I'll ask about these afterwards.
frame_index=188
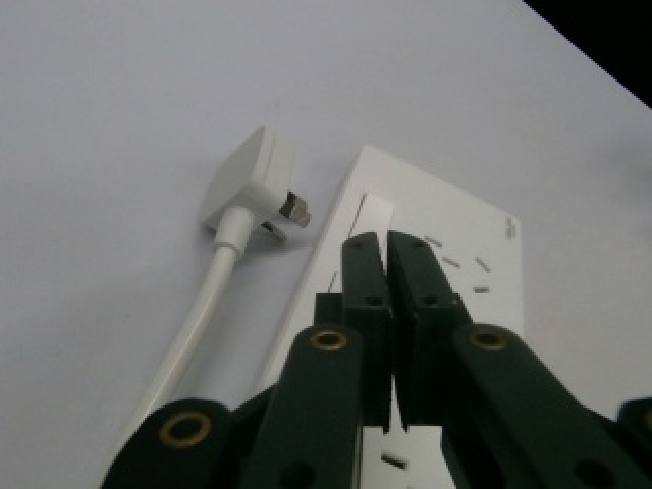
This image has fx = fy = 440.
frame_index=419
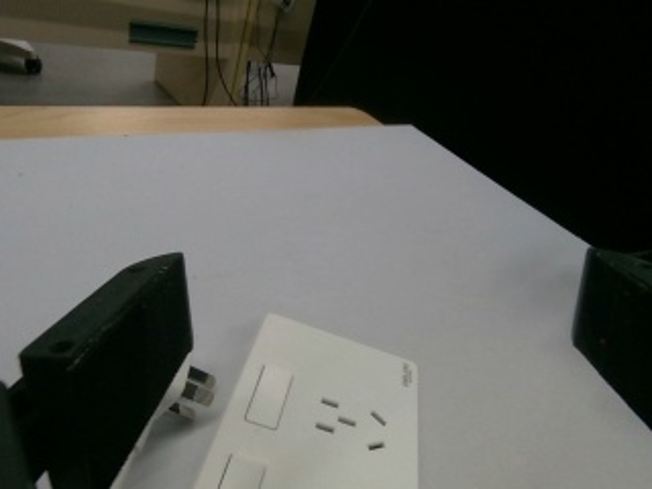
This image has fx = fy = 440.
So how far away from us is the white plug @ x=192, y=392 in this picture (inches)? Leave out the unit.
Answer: 7.4
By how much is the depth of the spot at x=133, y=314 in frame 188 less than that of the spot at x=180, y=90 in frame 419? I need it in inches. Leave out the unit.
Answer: 63.2
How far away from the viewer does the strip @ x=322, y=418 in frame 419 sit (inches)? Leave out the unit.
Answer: 7.4
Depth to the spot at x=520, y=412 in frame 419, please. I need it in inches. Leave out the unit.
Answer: 10.1
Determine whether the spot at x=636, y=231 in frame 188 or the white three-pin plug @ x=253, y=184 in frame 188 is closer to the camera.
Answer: white three-pin plug @ x=253, y=184 in frame 188
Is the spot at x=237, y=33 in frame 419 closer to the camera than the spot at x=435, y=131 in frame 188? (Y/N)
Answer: N
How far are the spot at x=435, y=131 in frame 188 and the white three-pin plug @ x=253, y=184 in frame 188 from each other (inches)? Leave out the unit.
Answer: 6.4
